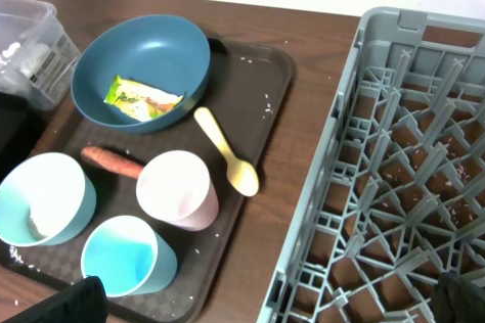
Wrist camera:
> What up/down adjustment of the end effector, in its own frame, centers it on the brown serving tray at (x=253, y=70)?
0.7 inches up
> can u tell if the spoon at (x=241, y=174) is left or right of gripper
left
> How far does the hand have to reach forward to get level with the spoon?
about 11.8 inches
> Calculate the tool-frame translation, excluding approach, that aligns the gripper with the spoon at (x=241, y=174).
1.1 inches left / 3.4 inches down
